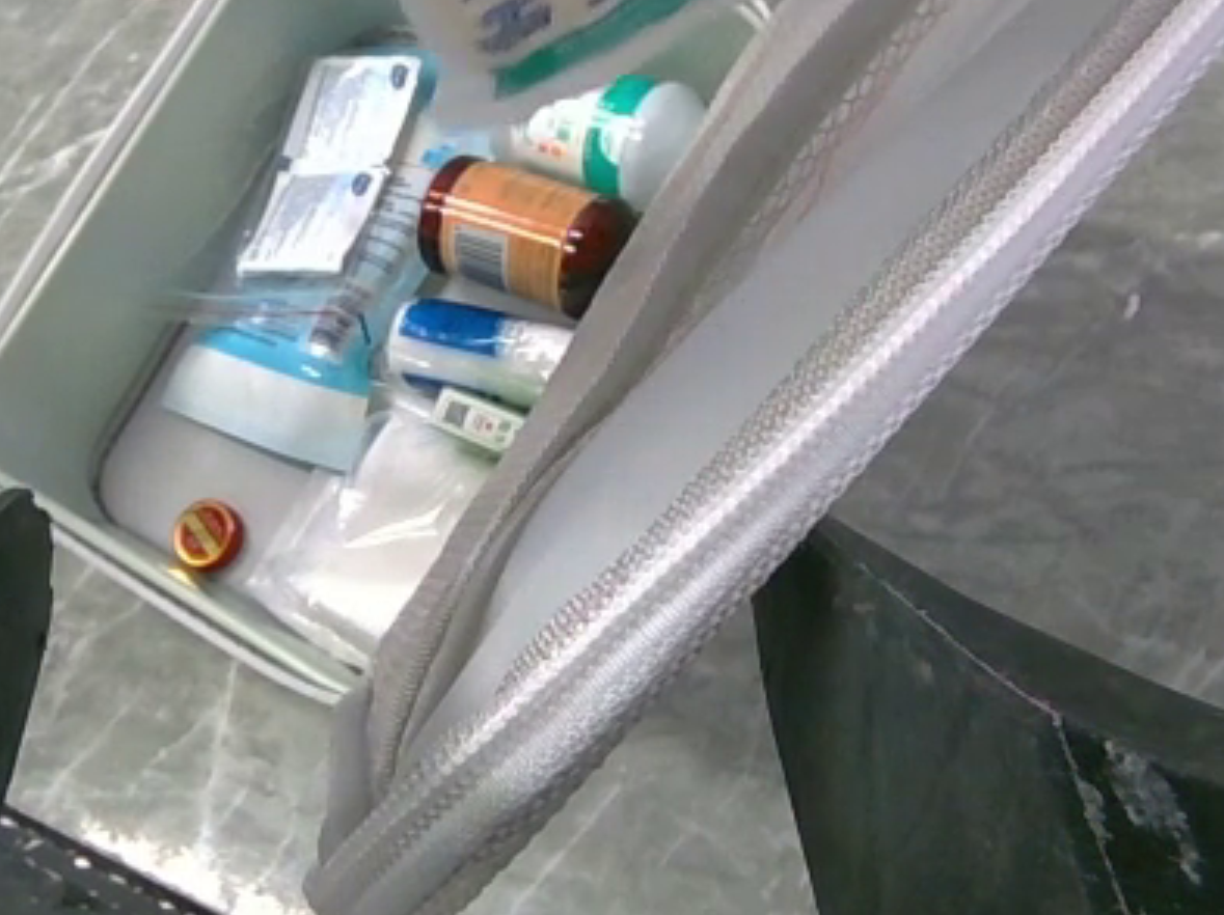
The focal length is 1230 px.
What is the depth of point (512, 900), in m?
0.378
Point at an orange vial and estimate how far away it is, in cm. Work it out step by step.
Position in the image: (531, 234)
Edge pixels: (505, 288), (541, 179)
Size in the image = sqrt((541 - 505)^2 + (288 - 179)^2) = 115 px
Physical size ≈ 3.9 cm
Distance from the camera = focal length * physical size / size in the image = 1230 * 3.9 / 115 = 41.7 cm
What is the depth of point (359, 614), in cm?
39.3
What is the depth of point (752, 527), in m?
0.106
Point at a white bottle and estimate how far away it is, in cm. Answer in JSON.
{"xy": [621, 138], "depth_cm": 41.3}
